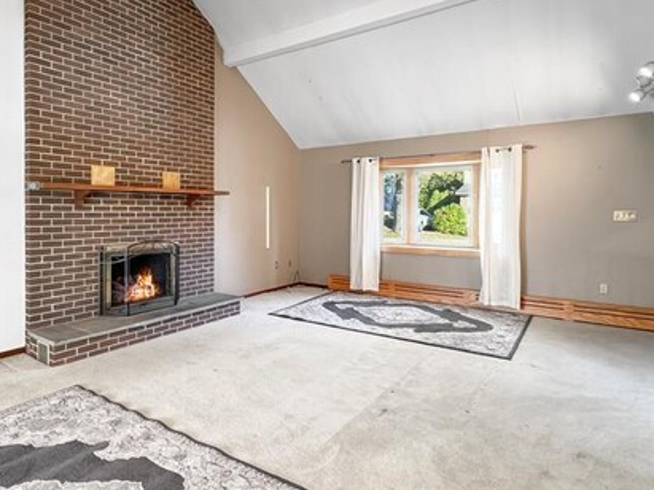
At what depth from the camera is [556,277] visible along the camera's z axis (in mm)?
5634

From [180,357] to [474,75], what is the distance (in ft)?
14.2

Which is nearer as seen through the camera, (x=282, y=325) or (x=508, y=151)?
(x=282, y=325)

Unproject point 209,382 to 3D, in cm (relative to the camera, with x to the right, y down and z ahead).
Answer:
(-86, 98, 305)

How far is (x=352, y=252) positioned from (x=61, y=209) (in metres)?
4.11

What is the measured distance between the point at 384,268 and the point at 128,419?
15.4 ft

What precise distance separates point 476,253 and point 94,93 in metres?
4.92

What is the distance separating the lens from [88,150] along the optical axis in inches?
146

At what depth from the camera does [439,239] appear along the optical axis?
6.42m

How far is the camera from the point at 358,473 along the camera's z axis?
215 centimetres

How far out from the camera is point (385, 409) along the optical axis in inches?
113

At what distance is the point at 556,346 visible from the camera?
175 inches

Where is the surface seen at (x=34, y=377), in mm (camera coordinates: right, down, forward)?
(-2137, 969, 2910)

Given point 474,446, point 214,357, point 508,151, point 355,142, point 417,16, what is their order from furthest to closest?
point 355,142
point 508,151
point 417,16
point 214,357
point 474,446

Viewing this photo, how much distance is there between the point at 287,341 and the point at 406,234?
307 centimetres

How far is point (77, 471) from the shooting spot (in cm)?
191

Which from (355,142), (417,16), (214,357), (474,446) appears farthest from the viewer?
(355,142)

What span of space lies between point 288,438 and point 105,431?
1.00m

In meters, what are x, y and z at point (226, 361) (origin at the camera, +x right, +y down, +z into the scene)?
(-0.84, 0.94, 3.48)

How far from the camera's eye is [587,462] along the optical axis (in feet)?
7.99

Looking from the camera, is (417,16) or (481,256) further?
(481,256)

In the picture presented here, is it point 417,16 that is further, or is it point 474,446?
point 417,16

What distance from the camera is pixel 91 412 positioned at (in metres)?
2.46
